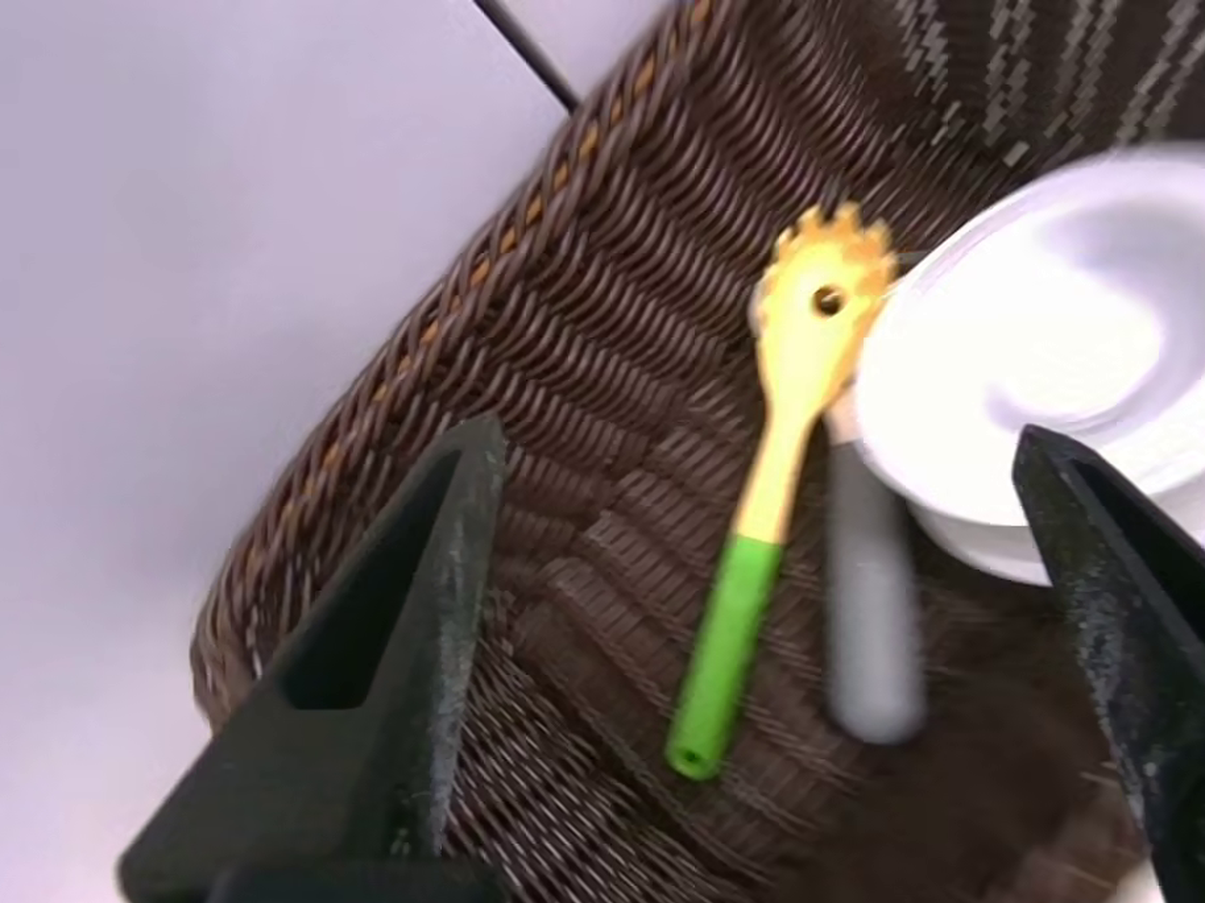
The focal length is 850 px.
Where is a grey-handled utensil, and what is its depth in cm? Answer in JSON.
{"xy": [872, 621], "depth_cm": 23.6}
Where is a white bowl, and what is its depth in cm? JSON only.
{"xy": [1117, 343], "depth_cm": 20.1}
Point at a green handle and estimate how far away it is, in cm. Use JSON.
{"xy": [727, 647], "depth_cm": 25.8}
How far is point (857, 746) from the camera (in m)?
0.25
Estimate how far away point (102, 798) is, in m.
0.26
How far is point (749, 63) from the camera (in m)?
0.22
